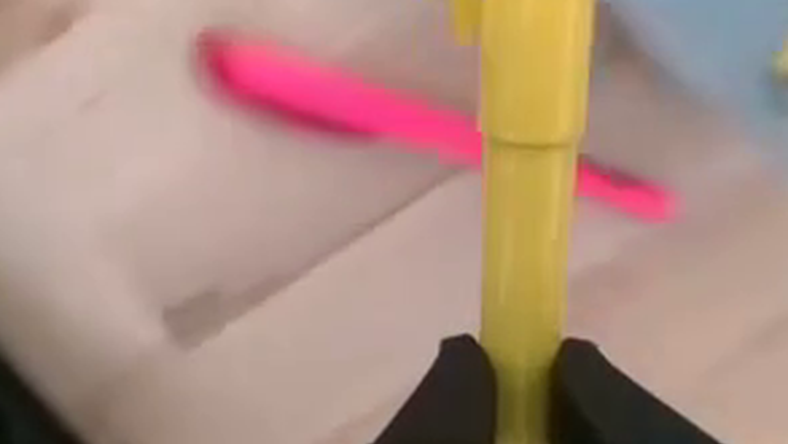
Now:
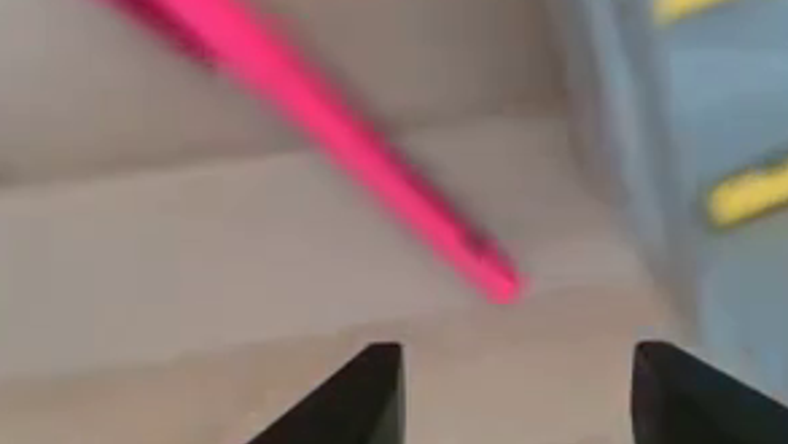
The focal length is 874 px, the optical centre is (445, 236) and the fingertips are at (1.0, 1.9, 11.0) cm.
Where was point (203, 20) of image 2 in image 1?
[358, 113]
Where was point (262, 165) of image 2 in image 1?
[435, 192]
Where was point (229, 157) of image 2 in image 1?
[412, 202]
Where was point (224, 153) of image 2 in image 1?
[407, 201]
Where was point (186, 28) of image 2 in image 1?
[352, 127]
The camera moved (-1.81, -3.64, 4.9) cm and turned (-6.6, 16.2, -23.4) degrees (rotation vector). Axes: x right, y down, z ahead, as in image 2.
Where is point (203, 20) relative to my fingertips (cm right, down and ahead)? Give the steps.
Match in image 1: (358, 113)
Lens distortion: small
With the camera's turn undone = (358, 113) rotated by (6.6, -16.2, 23.4) degrees = (180, -81)
Disparity in y = -81 - 20 = -101 px
Pixels from centre = -81 - 236 = -317 px
Depth = (focal length * move down - pixels from centre * move ahead) / disparity = (874 * (-3.64) - (-317) * 4.9) / (-101) = (-3181.36 - (-1553.3)) / (-101) = -1628.06 / (-101) = 16.1 cm
Right of the camera = (x - centre x) * depth / focal length = (203 - 445) * 16.1 / 874 = -4.5 cm
Down from the camera = (y - centre y) * depth / focal length = (20 - 236) * 16.1 / 874 = -4.0 cm
From the fingertips = (right, down, depth) - fingertips = (-4.5, -4.0, 16.1) - (1.0, 1.9, 11.0) = (-5.5, -5.9, 5.1) cm
Would the fingertips close on that exact spot? no
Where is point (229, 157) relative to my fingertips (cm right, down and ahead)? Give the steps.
Match in image 1: (412, 202)
Lens distortion: small
With the camera's turn undone = (412, 202) rotated by (6.6, -16.2, 23.4) degrees = (199, 35)
Disparity in y = 35 - 157 = -122 px
Pixels from centre = 35 - 236 = -201 px
Depth = (focal length * move down - pixels from centre * move ahead) / disparity = (874 * (-3.64) - (-201) * 4.9) / (-122) = (-3181.36 - (-984.9)) / (-122) = -2196.46 / (-122) = 18.0 cm
Right of the camera = (x - centre x) * depth / focal length = (229 - 445) * 18.0 / 874 = -4.4 cm
Down from the camera = (y - centre y) * depth / focal length = (157 - 236) * 18.0 / 874 = -1.6 cm
From the fingertips = (right, down, depth) - fingertips = (-4.4, -1.6, 18.0) - (1.0, 1.9, 11.0) = (-5.4, -3.5, 7.0) cm
Would the fingertips close on that exact spot? no
